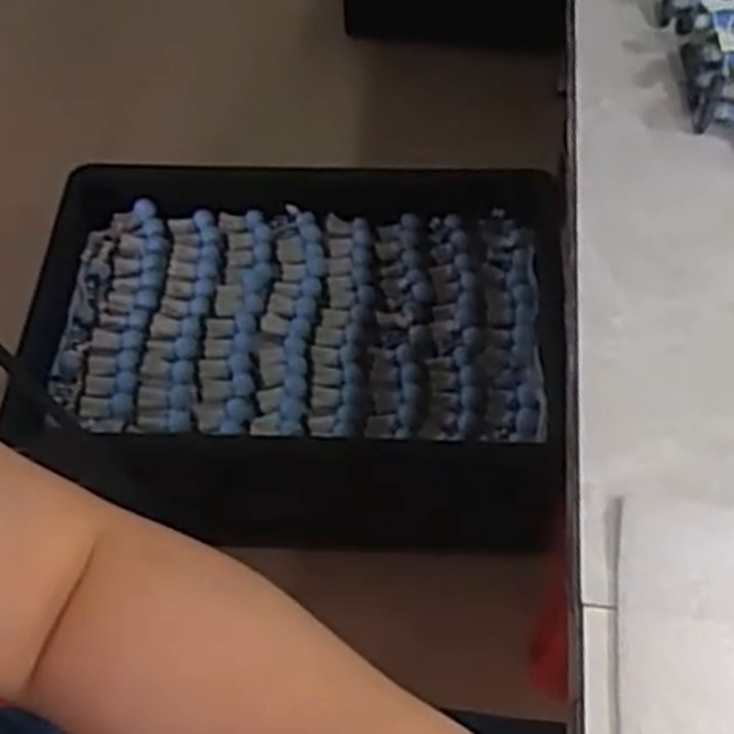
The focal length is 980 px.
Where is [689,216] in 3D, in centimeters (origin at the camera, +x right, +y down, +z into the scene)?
(14.1, -6.6, 43.3)

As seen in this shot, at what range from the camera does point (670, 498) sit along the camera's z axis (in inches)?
13.91

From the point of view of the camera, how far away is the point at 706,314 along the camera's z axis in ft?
1.322

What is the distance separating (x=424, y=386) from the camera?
3.530ft

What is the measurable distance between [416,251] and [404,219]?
0.146 feet

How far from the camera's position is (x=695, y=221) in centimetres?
43.1

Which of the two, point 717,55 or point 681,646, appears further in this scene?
point 717,55

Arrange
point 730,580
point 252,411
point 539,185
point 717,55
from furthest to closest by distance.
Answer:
point 539,185 → point 252,411 → point 717,55 → point 730,580

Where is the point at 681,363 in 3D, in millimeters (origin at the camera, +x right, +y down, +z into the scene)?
(125, -2, 390)

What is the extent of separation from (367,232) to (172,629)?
0.940 meters

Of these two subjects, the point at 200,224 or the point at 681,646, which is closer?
the point at 681,646

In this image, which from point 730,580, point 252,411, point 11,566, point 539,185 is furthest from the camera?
point 539,185

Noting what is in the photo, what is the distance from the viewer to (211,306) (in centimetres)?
114.6

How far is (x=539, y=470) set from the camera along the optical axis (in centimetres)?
98.0

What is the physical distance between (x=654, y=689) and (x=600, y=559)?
0.048 meters

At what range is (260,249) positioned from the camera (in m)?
1.213

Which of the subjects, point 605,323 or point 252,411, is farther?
point 252,411

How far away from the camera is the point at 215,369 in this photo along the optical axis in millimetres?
1100

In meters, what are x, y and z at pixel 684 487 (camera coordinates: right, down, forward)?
(0.116, 0.044, 0.356)

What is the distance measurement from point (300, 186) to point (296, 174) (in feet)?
0.052

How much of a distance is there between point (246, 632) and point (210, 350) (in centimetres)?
83.2

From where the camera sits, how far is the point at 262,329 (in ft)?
3.715

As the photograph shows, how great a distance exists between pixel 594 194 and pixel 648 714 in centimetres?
23.6
